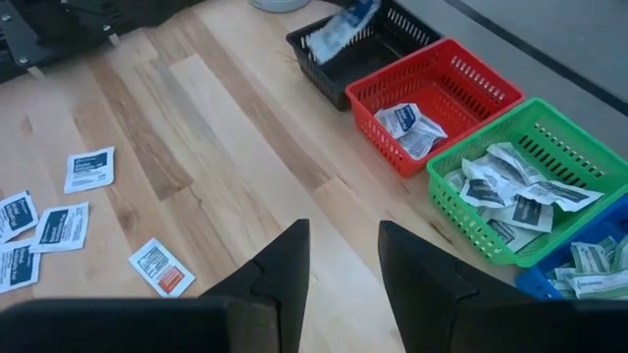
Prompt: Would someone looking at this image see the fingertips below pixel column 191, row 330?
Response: No.

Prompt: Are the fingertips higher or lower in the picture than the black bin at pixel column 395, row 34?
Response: The fingertips are lower in the picture.

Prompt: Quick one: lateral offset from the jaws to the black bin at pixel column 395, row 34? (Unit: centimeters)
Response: That's 9.8 centimeters to the right.

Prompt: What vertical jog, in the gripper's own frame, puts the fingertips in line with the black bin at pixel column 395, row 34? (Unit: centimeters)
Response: Move 8.5 centimeters up.

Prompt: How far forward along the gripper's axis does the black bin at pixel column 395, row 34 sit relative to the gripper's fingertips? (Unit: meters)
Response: About 0.370 meters, forward only.

